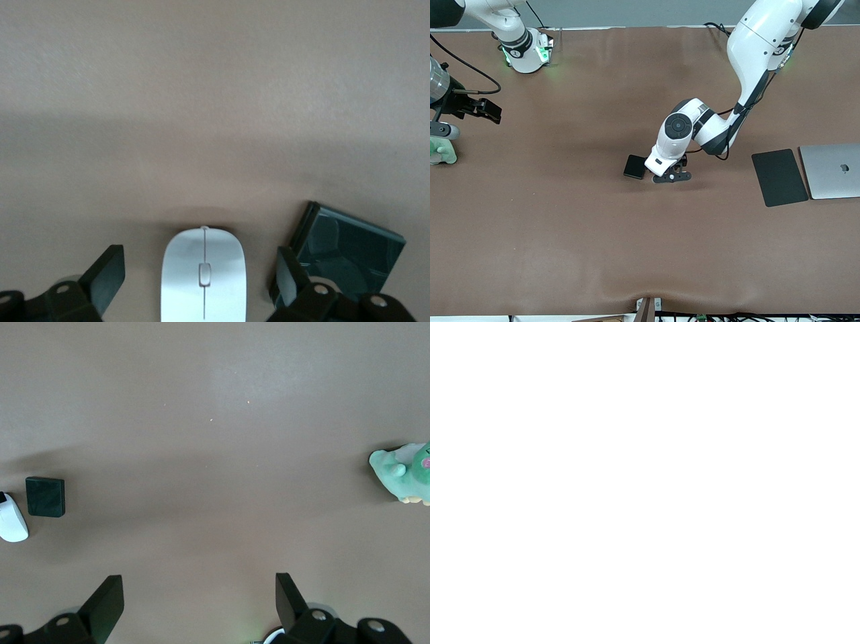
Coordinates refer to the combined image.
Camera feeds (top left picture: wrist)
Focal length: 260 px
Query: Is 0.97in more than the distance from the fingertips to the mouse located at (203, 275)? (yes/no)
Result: yes
